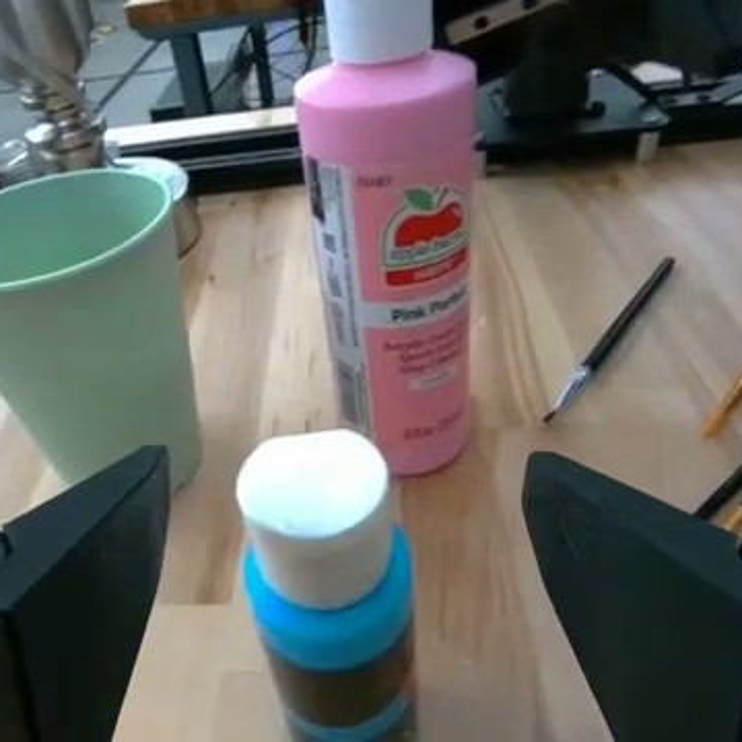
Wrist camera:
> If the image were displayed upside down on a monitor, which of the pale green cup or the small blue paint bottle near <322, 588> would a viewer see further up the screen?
The small blue paint bottle.
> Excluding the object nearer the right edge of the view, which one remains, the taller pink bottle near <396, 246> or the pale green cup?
The pale green cup.
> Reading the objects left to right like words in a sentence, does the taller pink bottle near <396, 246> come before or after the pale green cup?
After.
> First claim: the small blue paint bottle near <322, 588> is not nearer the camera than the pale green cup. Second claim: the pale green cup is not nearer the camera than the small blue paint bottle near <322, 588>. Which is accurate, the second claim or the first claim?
The second claim.
